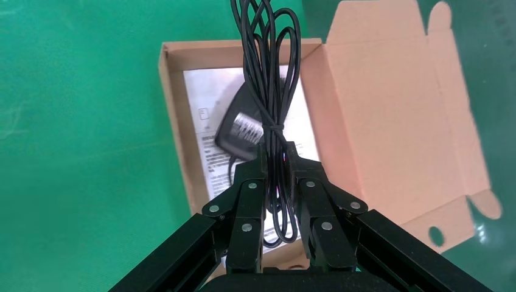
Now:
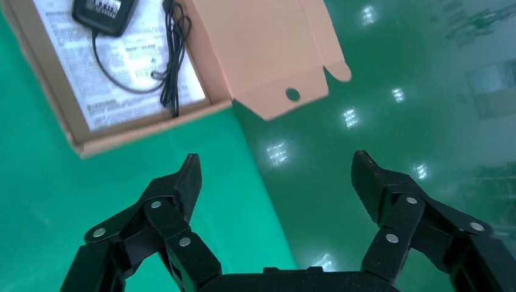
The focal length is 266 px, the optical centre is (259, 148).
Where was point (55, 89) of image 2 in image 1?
hidden
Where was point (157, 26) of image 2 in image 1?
hidden
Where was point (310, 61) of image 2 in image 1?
[452, 192]
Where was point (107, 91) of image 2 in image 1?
hidden
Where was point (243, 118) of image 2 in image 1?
hidden
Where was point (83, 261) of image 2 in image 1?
on the gripper
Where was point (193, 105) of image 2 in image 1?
hidden
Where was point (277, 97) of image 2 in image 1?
hidden
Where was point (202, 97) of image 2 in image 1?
hidden
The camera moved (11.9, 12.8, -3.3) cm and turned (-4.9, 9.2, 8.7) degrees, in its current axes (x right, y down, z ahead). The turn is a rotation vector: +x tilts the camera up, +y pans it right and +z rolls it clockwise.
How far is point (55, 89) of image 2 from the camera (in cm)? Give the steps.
Same point in image 1: hidden, so can't triangulate
Estimated depth ≈ 27.8 cm
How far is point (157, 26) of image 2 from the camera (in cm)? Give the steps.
Same point in image 1: hidden, so can't triangulate
Estimated depth ≈ 34.3 cm
